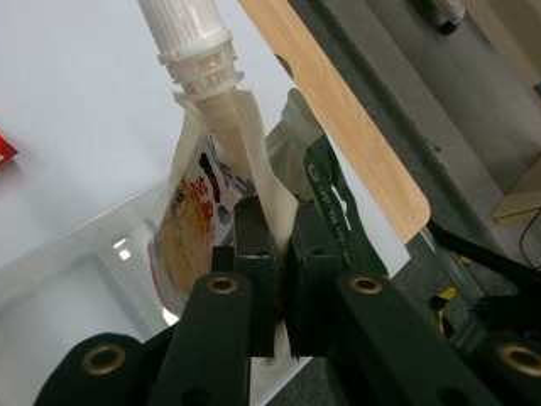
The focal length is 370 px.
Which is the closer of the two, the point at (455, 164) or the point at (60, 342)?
The point at (60, 342) is the nearer one.
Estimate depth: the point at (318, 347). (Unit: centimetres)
I'd say 8 cm.
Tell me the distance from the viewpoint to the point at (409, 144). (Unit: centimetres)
About 137 cm.
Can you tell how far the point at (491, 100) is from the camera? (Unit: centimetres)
Roughly 165 cm from the viewpoint.
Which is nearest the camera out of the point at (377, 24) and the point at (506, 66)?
The point at (377, 24), it seems.
